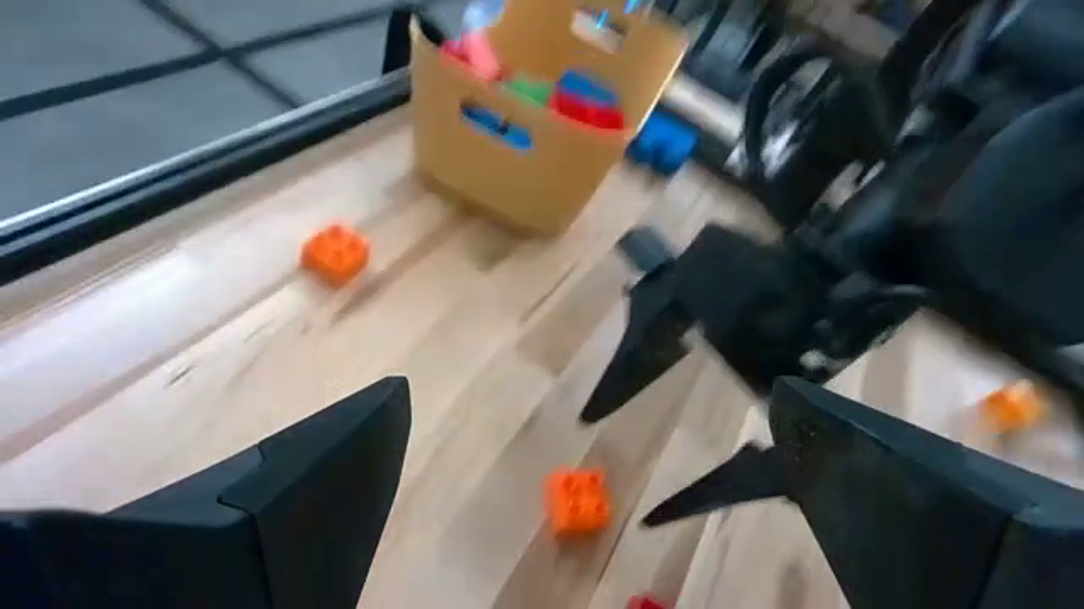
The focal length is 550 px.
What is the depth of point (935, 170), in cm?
17.9
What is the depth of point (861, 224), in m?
0.223
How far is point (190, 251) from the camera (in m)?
0.354
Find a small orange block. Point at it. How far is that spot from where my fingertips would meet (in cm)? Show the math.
Where the fingertips would meet: pixel (596, 405), depth: about 11.0 cm
Small orange block: pixel (336, 247), depth: about 36.8 cm
Forward = object depth - fingertip depth = 36.8 - 11.0 = 25.8 cm
Right of the fingertips: about -15.1 cm
Down from the fingertips: about -6.0 cm
Straight-line distance = sqrt(forward^2 + right^2 + down^2) = sqrt(25.8^2 + (-15.1)^2 + (-6.0)^2) = 30.5 cm
